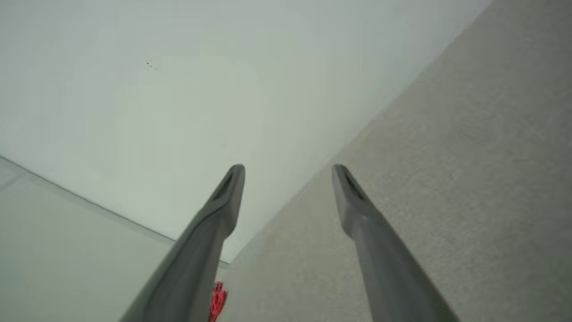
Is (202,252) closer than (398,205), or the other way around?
(202,252)

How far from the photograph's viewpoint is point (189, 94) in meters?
0.63

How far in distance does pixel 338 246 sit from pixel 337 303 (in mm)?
68

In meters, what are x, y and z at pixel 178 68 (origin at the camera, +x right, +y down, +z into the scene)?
(-0.290, -0.247, 0.592)

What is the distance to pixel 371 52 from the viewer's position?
0.52 m

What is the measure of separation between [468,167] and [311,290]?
0.772 ft

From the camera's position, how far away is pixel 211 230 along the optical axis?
74 millimetres

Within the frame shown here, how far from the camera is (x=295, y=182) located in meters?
0.75

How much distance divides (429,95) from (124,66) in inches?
29.30

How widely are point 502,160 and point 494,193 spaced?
3.0cm

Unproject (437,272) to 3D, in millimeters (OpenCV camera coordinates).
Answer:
(126, 94, 173)

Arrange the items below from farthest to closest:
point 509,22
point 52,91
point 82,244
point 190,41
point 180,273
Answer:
point 82,244
point 52,91
point 190,41
point 509,22
point 180,273

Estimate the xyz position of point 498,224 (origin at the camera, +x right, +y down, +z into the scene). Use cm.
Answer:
(16.0, 4.9, 15.4)

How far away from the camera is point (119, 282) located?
0.83m

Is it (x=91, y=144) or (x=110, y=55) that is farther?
(x=91, y=144)

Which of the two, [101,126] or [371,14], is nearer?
[371,14]

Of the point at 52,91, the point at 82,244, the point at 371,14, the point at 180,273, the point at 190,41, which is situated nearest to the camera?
the point at 180,273

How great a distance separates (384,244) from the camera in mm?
66

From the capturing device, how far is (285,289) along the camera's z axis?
0.34 metres

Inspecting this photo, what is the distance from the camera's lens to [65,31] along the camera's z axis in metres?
0.56

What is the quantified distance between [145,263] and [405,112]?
3.685ft

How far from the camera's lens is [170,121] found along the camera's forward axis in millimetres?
681

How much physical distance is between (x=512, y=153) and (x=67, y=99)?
3.429ft
